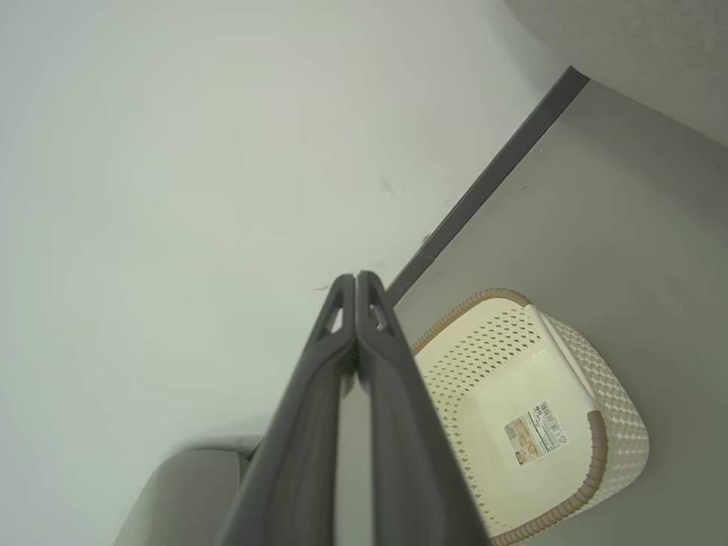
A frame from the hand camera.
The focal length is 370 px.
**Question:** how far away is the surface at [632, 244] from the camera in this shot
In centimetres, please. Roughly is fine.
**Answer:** 45 centimetres

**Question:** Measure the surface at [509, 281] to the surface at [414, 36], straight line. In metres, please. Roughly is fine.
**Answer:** 0.36 metres

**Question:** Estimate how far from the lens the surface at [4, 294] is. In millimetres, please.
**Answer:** 576 millimetres

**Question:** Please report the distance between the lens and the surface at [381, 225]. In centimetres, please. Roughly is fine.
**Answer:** 67 centimetres

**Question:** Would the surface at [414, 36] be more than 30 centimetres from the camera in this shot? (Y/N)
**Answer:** Y

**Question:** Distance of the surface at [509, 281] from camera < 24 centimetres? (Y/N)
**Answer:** N

